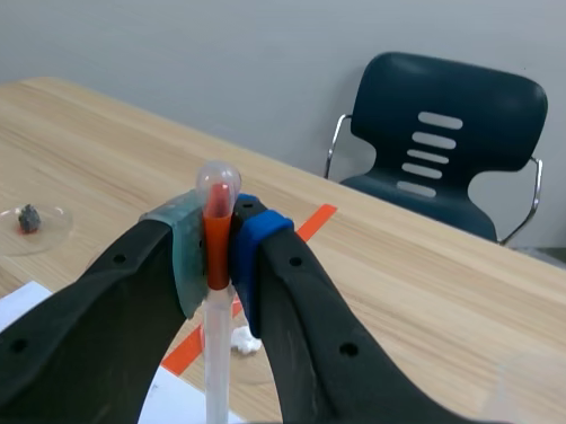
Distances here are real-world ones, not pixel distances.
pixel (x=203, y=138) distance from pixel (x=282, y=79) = 50 centimeters.
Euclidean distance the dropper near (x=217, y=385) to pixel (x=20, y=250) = 40 centimeters.
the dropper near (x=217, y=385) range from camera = 13 centimeters.
